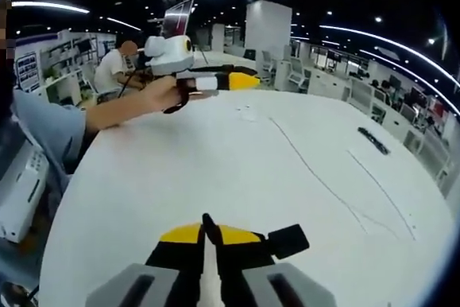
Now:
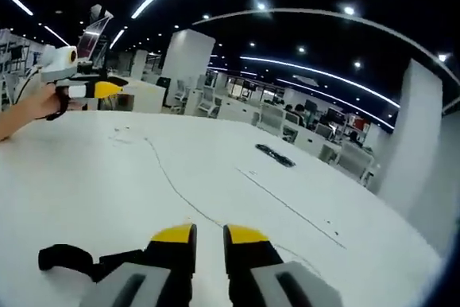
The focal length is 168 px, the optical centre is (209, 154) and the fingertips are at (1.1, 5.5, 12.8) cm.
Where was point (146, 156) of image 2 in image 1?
[275, 135]
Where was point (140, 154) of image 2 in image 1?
[268, 134]
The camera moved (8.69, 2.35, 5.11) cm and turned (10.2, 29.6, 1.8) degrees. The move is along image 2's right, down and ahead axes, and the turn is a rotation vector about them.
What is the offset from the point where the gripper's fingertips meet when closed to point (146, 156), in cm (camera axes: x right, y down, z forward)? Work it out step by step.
In image 1: (275, 135)
Lens distortion: too large to triangulate
Depth by eye: about 32.7 cm
Right of the camera: about -12.9 cm
Down from the camera: about 0.4 cm
From the fingertips = (right, down, depth) - fingertips = (-12.9, 0.4, 32.7) - (1.1, 5.5, 12.8) = (-14.0, -5.1, 19.9) cm
Between the fingers? no
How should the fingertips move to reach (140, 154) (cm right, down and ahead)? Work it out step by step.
In image 1: (268, 134)
Lens distortion: too large to triangulate
Depth by eye: about 32.7 cm
Right of the camera: about -14.4 cm
Down from the camera: about 0.1 cm
From the fingertips = (right, down, depth) - fingertips = (-14.4, 0.1, 32.7) - (1.1, 5.5, 12.8) = (-15.5, -5.4, 19.9) cm
Between the fingers? no
